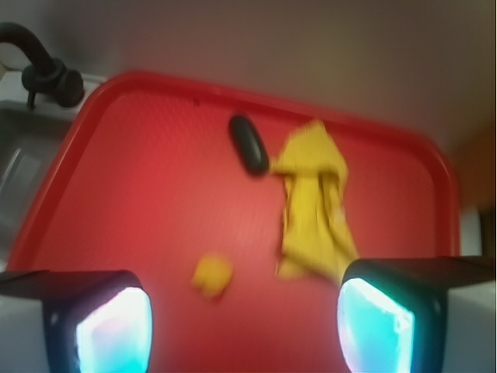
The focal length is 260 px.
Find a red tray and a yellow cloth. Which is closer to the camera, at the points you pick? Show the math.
Red tray: at (147, 190), depth ≈ 25.9 cm
Yellow cloth: at (318, 242), depth ≈ 23.2 cm
Comparison: 23.2 < 25.9
Closer: yellow cloth
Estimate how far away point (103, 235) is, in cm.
24.4
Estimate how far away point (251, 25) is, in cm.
23.6
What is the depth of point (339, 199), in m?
0.25
